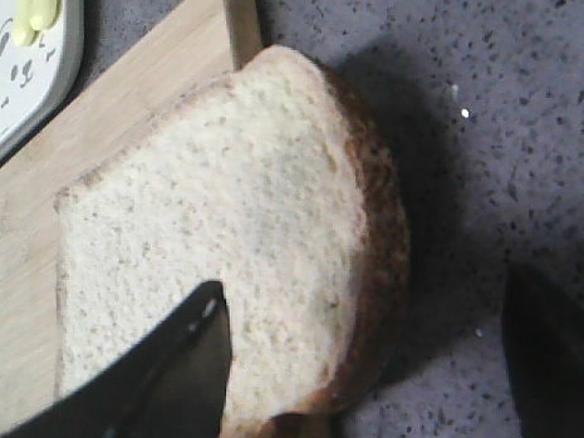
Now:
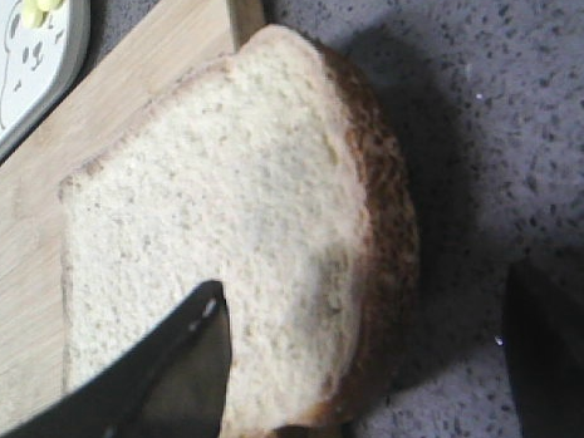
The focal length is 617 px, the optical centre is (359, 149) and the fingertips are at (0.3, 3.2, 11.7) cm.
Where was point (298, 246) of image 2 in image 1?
[298, 247]
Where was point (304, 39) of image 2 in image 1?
[306, 58]
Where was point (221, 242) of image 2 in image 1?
[222, 246]
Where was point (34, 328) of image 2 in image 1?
[21, 338]
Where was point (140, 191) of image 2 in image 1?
[140, 200]
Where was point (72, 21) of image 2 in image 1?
[66, 40]
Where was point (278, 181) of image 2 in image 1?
[279, 188]
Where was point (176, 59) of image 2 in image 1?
[175, 77]
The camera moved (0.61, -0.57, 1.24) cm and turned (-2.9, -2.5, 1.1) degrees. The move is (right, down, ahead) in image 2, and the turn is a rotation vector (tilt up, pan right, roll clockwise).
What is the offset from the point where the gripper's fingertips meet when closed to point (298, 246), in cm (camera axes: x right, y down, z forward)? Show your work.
Same point in image 1: (298, 247)
Lens distortion: small
Without the rotation = (298, 247) rotated by (2.9, 2.5, -1.1) degrees = (327, 216)
Parallax in y = 216 − 246 = -30 px
Pixels from centre = 216 − 149 = 67 px
Depth = (focal length × move down − pixels from centre × move ahead) / parallax = (617 × (-0.57) − 67 × 1.24) / (-30) = (-351.69 − 83.08) / (-30) = -434.77 / (-30) = 14.5 cm
Right of the camera = (x − centre x) × depth / focal length = (298 − 359) × 14.5 / 617 = -1.4 cm
Down from the camera = (y − centre y) × depth / focal length = (246 − 149) × 14.5 / 617 = 2.3 cm
Offset = (right, down, depth) − fingertips = (-1.4, 2.3, 14.5) − (0.3, 3.2, 11.7) = (-1.7, -0.9, 2.8) cm
Is that point where the fingertips would close? no
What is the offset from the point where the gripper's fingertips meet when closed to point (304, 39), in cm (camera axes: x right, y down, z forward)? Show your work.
Same point in image 1: (306, 58)
Lens distortion: small
Without the rotation = (306, 58) rotated by (2.9, 2.5, -1.1) degrees = (331, 27)
Parallax in x = 331 − 304 = 27 px
Pixels from centre = 331 − 359 = -28 px
Depth = (focal length × move right − pixels from centre × move ahead) / parallax = (617 × 0.61 − (-28) × 1.24) / 27 = (376.37 − (-34.72)) / 27 = 411.09 / 27 = 15.2 cm
Right of the camera = (x − centre x) × depth / focal length = (304 − 359) × 15.2 / 617 = -1.4 cm
Down from the camera = (y − centre y) × depth / focal length = (39 − 149) × 15.2 / 617 = -2.7 cm
Offset = (right, down, depth) − fingertips = (-1.4, -2.7, 15.2) − (0.3, 3.2, 11.7) = (-1.7, -5.9, 3.5) cm
Is that point where the fingertips would close? no
